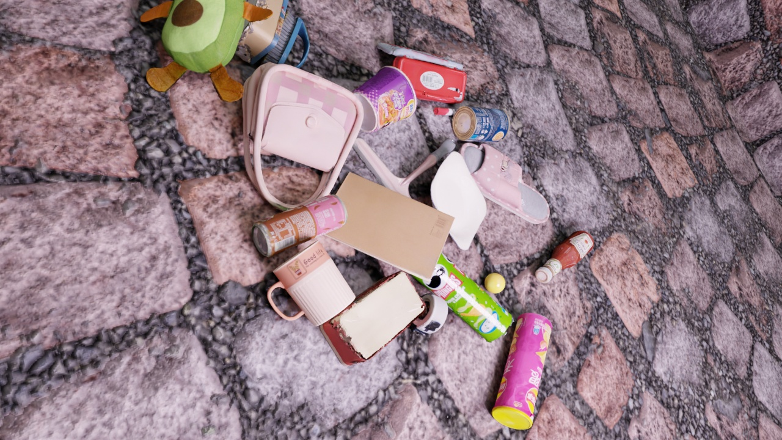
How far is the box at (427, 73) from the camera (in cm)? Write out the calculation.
Edges: (376, 47), (463, 70)
Physical size ≈ 19.6 cm
Size in pixels = √((463 - 376)² + (70 - 47)²) = 90 px
Focal length ≈ 560 px
Depth = focal length × physical size / size in pixels = 560 × 19.6 / 90 = 122.0 cm
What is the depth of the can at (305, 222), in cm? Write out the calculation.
Edges: (253, 244), (345, 206)
Physical size ≈ 15.5 cm
Size in pixels = √((345 - 253)² + (244 - 206)²) = 100 px
Depth = focal length × physical size / size in pixels = 560 × 15.5 / 100 = 86.8 cm
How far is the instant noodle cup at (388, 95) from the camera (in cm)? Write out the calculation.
Edges: (361, 125), (416, 102)
Physical size ≈ 11.3 cm
Size in pixels = √((416 - 361)² + (125 - 102)²) = 60 px
Depth = focal length × physical size / size in pixels = 560 × 11.3 / 60 = 105.5 cm
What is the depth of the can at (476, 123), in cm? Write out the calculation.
Edges: (451, 122), (509, 126)
Physical size ≈ 12.9 cm
Size in pixels = √((509 - 451)² + (126 - 122)²) = 58 px
Depth = focal length × physical size / size in pixels = 560 × 12.9 / 58 = 124.6 cm
